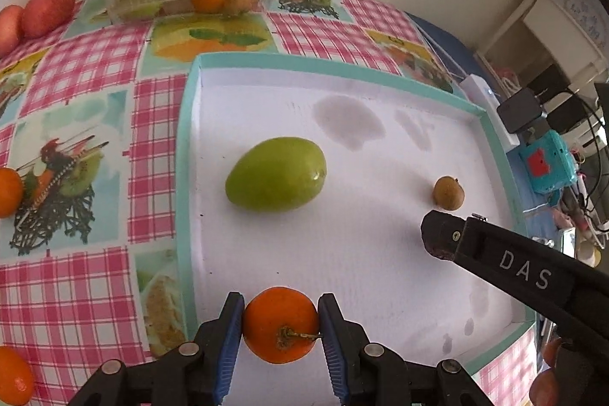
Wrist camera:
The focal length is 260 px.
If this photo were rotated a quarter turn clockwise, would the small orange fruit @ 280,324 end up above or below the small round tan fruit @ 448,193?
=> above
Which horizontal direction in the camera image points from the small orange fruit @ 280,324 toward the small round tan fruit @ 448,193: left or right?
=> right
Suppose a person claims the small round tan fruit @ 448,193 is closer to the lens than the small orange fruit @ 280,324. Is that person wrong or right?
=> wrong
